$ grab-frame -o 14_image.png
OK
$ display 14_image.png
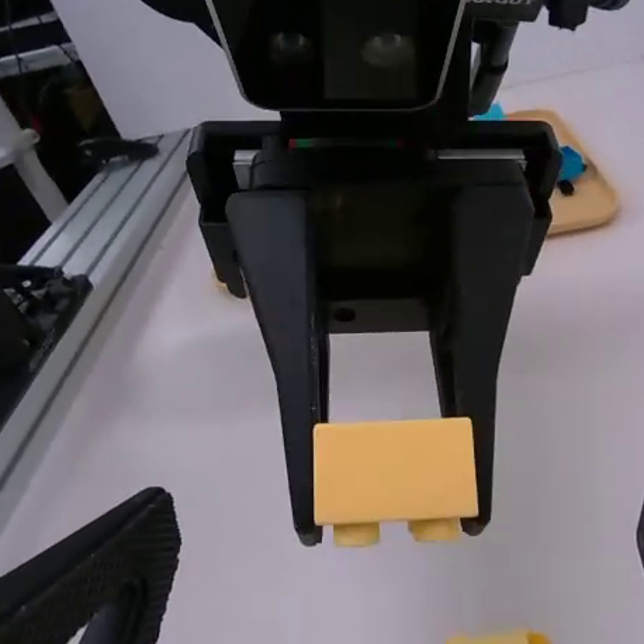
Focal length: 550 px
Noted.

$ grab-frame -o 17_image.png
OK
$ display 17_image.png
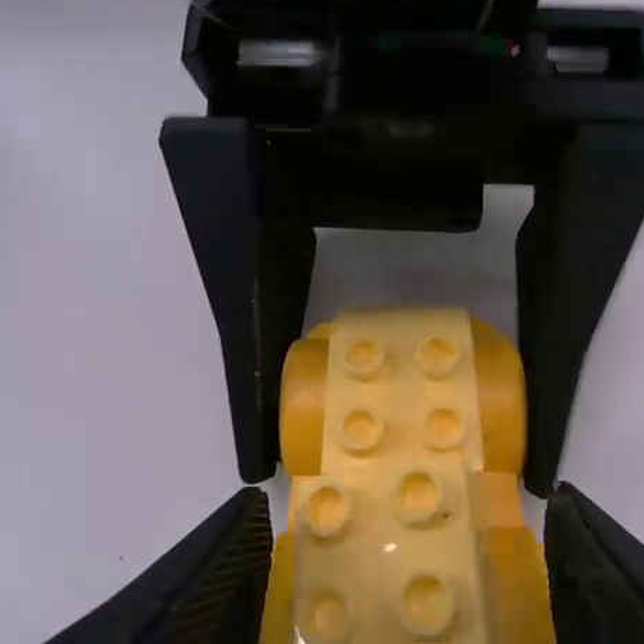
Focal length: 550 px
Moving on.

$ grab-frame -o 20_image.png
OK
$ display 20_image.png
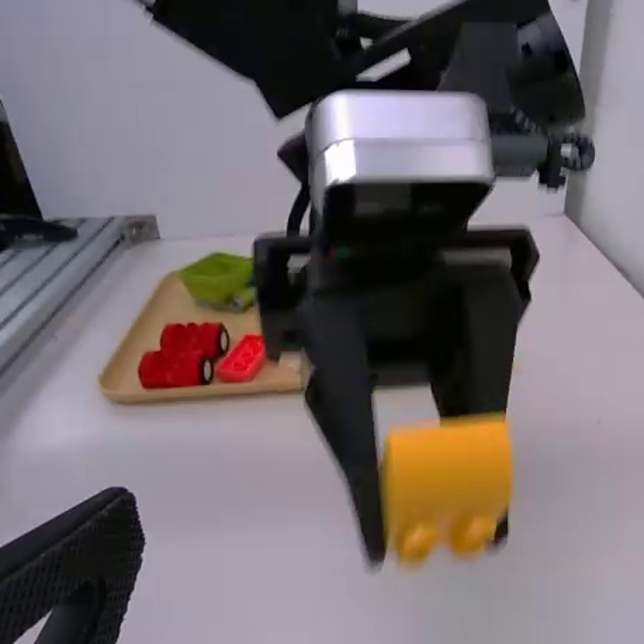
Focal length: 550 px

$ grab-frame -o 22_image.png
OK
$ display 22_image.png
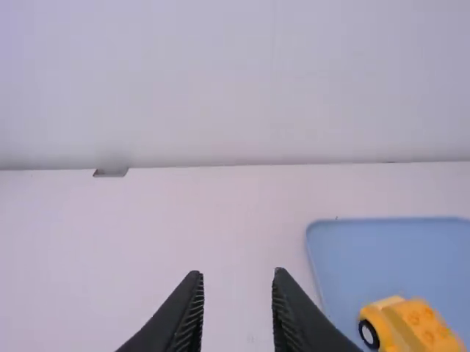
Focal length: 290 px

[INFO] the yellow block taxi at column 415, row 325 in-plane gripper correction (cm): 16 right, 16 down
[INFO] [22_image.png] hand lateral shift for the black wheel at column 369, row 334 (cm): 13 right
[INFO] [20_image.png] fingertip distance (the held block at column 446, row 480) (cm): 5
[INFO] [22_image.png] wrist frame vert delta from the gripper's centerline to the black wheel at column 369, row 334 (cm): 20 down
